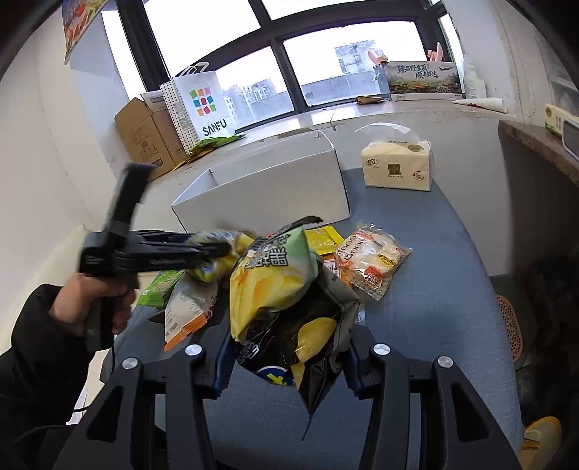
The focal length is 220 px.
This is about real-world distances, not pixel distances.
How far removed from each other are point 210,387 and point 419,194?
0.41 metres

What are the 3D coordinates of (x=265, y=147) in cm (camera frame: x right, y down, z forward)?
(-4.6, -23.8, 47.5)

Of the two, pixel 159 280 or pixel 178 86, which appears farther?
pixel 178 86

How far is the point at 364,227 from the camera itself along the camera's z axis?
0.938ft

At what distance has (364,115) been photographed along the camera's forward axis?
432 millimetres

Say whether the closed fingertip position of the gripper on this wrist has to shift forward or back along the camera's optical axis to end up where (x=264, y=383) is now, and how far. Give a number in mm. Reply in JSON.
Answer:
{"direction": "forward", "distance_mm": 62}

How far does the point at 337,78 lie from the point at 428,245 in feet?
3.15

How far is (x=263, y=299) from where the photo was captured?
8.2 cm

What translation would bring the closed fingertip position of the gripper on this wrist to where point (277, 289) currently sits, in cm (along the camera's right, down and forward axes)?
(-0.4, -2.2, -4.6)

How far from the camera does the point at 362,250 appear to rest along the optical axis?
0.803 ft

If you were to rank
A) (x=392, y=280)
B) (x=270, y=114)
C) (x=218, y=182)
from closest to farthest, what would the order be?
(x=392, y=280)
(x=218, y=182)
(x=270, y=114)

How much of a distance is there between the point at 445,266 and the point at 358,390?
0.743 feet

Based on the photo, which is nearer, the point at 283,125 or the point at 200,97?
the point at 283,125

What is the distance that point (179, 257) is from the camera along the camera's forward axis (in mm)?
200

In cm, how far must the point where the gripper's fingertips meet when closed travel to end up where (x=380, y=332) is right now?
12.0

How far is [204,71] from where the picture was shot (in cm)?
82.5

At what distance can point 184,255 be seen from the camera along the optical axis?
0.20 meters

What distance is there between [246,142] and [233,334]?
1.979ft

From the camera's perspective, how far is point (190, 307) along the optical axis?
215 mm

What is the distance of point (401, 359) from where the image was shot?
0.224 feet

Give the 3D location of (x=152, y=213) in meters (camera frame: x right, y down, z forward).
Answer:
(-0.574, -0.160, 0.832)

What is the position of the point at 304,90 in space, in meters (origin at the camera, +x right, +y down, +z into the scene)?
(0.093, -0.770, 0.871)

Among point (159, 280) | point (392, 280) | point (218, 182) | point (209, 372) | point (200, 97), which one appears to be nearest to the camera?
point (209, 372)

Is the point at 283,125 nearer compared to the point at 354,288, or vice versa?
the point at 354,288

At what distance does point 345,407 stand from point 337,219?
0.918 ft

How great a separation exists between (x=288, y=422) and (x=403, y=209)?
0.34 meters

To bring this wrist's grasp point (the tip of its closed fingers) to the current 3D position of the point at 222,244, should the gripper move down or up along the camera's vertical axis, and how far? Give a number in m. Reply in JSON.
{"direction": "up", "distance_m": 0.044}
